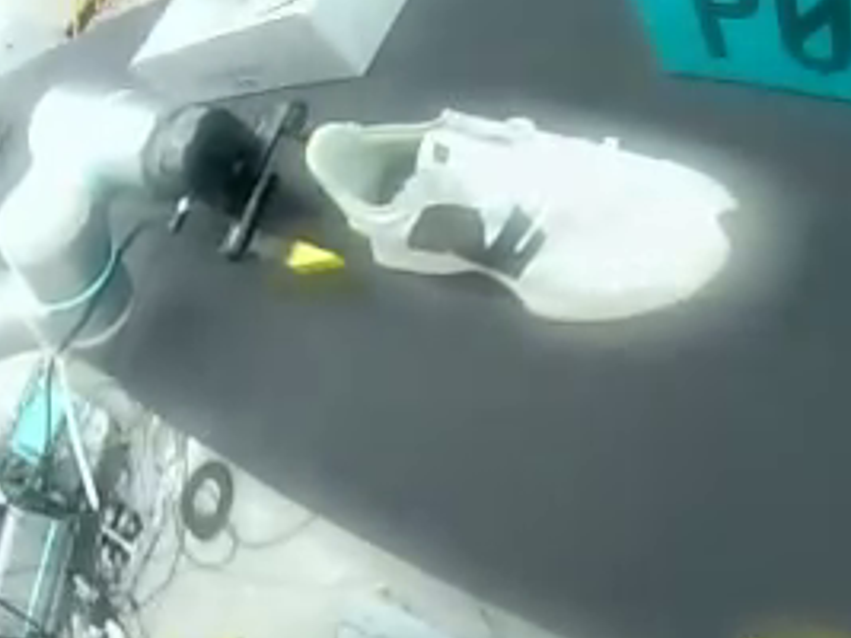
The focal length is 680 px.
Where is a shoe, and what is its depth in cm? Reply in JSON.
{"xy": [603, 234], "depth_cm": 36.5}
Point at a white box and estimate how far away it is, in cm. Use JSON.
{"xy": [237, 33], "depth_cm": 58.8}
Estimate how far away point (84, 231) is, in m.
0.501
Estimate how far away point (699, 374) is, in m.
0.393
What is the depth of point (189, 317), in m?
0.632
